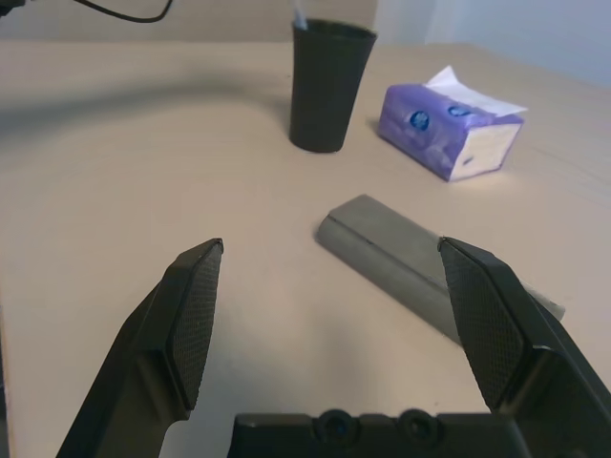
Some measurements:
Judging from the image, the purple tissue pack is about 145 mm long.
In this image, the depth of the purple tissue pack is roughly 354 mm.
